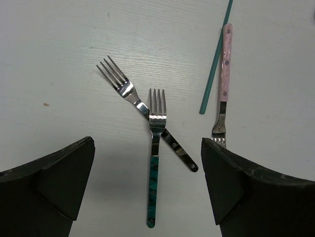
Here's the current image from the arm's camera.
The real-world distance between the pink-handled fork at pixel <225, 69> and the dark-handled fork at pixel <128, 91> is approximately 15 centimetres.
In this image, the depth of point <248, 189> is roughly 7 centimetres.
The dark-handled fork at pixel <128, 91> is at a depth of 28 centimetres.
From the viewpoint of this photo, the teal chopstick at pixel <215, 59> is 29 centimetres away.
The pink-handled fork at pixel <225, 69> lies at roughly 29 centimetres from the camera.
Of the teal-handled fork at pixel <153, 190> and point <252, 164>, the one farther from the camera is the teal-handled fork at pixel <153, 190>.
